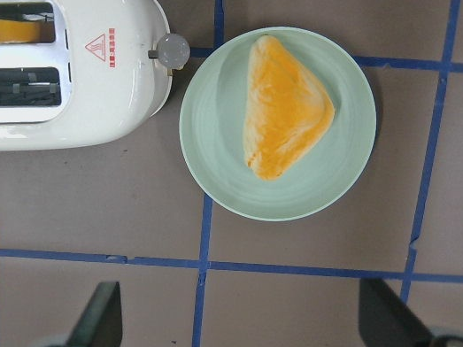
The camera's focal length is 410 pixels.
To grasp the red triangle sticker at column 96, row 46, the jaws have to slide left.
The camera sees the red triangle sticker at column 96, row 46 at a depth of 267 mm.
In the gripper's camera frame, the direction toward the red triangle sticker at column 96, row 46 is up.
